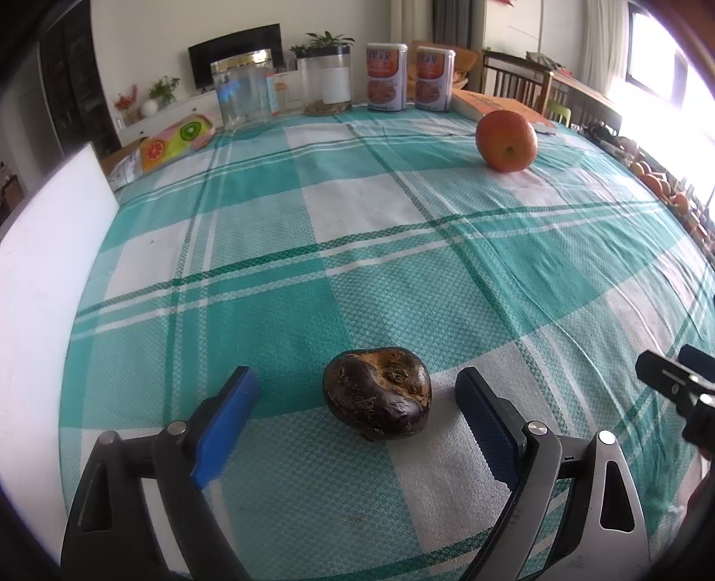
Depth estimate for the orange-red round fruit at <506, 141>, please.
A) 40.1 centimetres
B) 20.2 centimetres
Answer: B)
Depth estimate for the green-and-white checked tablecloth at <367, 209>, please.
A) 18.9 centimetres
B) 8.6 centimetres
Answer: A)
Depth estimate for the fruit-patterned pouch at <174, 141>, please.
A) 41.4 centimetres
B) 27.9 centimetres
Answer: B)
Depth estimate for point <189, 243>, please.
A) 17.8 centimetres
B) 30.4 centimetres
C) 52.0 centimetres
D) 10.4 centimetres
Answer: A)
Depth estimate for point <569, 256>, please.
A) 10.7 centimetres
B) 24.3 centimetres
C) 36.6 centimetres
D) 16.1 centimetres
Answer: D)
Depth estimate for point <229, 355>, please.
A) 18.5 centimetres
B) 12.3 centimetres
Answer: B)
